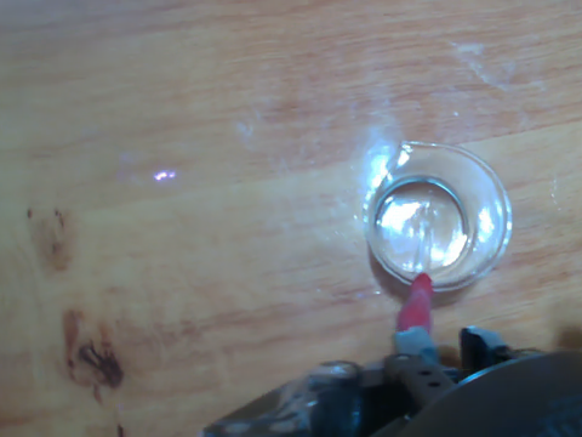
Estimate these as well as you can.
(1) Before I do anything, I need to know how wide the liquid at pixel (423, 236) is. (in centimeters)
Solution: about 5.7 cm
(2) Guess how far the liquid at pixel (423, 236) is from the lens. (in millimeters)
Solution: about 347 mm
